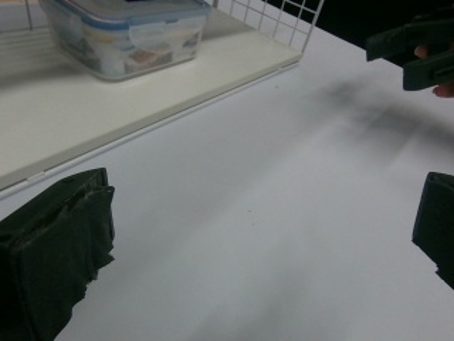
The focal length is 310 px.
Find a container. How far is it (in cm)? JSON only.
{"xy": [126, 33], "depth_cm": 22.4}
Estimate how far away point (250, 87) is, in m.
0.33
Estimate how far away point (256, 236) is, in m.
0.19
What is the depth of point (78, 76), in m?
0.24
